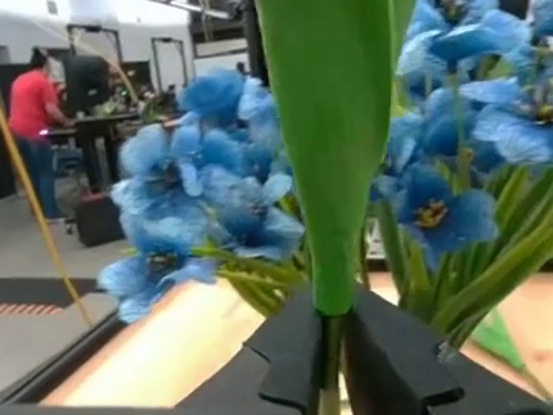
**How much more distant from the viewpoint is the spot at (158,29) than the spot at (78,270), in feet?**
5.9 ft

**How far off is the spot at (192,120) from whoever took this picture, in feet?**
0.7 ft

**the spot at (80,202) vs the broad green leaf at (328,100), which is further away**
the spot at (80,202)

